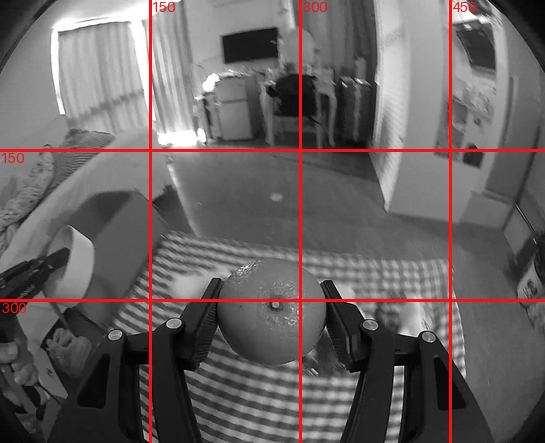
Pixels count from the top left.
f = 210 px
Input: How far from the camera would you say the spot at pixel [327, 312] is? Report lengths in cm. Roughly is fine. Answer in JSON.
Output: {"estimate_cm": 9}
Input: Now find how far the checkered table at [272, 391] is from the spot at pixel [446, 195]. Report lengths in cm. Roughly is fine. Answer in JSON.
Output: {"estimate_cm": 140}
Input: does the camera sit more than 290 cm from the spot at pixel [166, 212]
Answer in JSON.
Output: {"estimate": false}
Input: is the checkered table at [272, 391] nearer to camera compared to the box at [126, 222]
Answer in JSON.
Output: {"estimate": true}
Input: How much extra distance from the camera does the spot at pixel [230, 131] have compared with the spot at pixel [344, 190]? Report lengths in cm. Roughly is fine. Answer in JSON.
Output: {"estimate_cm": 92}
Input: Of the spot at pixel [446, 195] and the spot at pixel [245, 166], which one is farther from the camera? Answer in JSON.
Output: {"estimate": "spot at pixel [245, 166]"}
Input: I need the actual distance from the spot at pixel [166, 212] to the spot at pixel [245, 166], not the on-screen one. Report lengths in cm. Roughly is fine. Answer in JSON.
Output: {"estimate_cm": 81}
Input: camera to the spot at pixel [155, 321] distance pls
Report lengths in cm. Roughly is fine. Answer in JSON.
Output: {"estimate_cm": 28}
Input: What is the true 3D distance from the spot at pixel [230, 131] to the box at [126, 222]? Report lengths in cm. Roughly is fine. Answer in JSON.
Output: {"estimate_cm": 233}
